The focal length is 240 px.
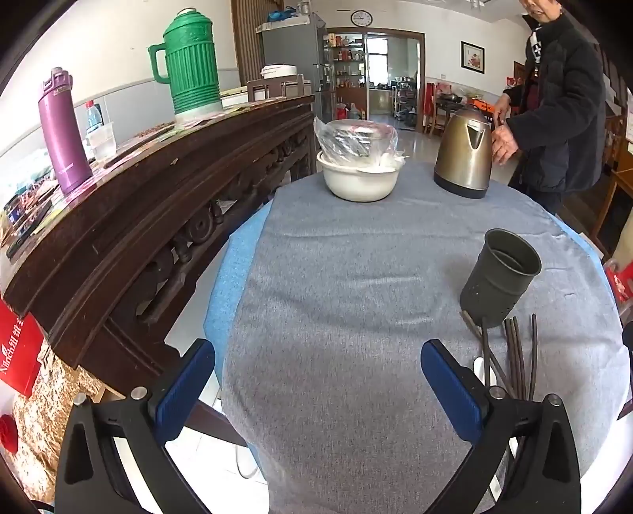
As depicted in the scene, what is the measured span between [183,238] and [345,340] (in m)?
0.281

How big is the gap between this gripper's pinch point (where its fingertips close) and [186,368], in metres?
0.071

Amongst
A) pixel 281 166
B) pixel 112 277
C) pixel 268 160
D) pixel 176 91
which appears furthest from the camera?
pixel 281 166

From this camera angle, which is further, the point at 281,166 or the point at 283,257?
the point at 281,166

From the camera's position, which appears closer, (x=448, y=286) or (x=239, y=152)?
(x=448, y=286)

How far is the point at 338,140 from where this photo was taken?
396 millimetres

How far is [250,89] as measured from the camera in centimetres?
119.2

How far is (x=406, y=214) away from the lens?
432 mm

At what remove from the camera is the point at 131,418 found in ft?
0.158

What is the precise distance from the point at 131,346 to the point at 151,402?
0.254 meters

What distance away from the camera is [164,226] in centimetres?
27.9

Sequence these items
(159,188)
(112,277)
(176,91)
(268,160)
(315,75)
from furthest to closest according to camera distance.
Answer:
(315,75), (268,160), (176,91), (159,188), (112,277)

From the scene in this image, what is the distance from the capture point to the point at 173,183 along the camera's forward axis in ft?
0.911

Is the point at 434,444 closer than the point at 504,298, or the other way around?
the point at 434,444

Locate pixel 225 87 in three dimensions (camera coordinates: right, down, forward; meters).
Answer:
(-0.841, -1.710, 1.655)

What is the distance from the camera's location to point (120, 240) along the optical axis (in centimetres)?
20.6

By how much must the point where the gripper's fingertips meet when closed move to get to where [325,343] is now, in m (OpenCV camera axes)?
(0.009, 0.037, 0.104)

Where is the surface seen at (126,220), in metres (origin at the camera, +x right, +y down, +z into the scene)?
(-0.215, -0.058, 0.209)

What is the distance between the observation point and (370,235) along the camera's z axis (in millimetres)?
377

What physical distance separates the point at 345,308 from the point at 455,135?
0.482 meters

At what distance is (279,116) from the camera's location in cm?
57.6

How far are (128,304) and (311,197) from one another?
0.383 m

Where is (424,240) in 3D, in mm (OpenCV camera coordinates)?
(176, -51, 367)

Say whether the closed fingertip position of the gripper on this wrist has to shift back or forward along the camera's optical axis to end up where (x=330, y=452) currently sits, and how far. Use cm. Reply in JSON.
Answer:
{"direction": "forward", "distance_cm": 2.5}

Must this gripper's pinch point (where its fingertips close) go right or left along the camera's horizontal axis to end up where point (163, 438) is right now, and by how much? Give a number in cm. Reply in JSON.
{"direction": "left", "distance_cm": 4.8}

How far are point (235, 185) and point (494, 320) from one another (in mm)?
497

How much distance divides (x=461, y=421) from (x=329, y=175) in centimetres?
44.8
